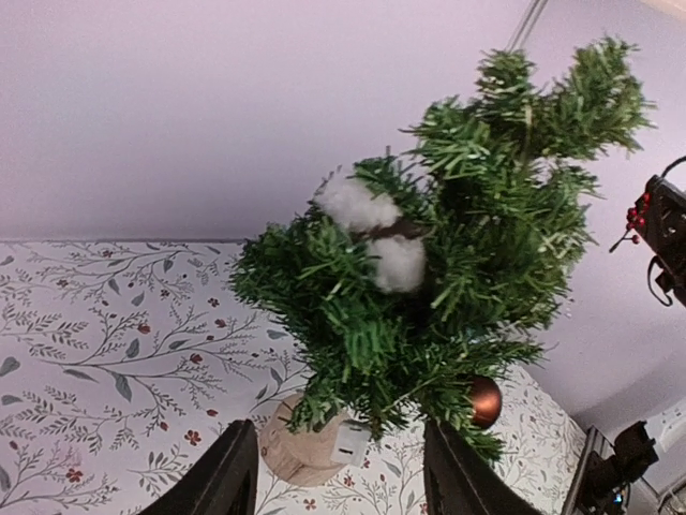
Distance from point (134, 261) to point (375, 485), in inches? 17.2
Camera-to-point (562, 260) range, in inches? 6.8
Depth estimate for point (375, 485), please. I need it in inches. 14.2
